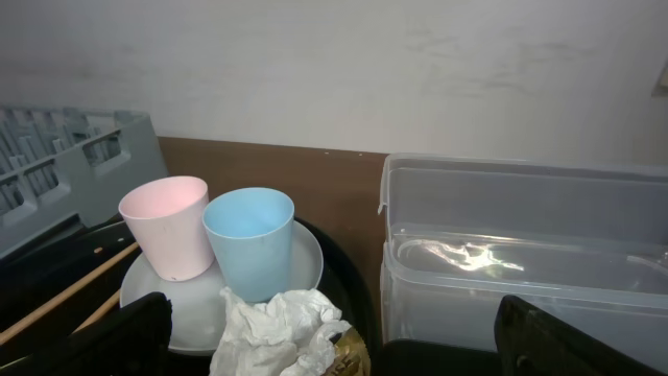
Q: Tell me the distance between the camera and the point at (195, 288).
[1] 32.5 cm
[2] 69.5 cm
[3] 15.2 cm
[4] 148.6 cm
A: 1
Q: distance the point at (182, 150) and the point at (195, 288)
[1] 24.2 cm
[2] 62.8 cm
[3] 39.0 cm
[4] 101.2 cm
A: 3
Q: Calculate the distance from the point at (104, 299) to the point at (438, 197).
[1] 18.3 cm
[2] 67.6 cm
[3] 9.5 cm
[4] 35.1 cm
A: 4
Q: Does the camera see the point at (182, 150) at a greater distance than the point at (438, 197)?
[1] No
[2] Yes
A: 2
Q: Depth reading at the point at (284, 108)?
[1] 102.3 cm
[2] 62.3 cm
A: 2
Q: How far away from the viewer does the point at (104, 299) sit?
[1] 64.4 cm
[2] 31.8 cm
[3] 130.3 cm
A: 2
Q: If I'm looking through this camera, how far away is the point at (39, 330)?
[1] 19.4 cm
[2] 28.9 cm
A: 2
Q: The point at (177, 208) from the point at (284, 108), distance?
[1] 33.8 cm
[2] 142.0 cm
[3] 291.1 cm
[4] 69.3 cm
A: 1
